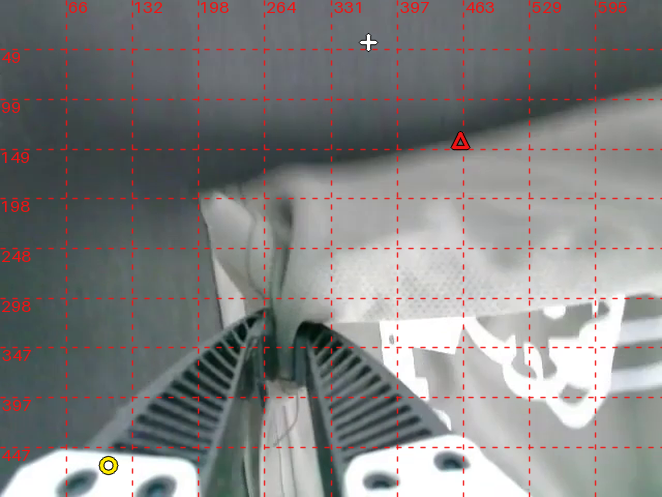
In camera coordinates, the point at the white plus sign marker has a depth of 190 millimeters.
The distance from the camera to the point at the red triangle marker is 183 millimeters.
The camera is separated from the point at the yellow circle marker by 72 millimeters.
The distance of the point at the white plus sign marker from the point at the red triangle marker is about 54 millimeters.
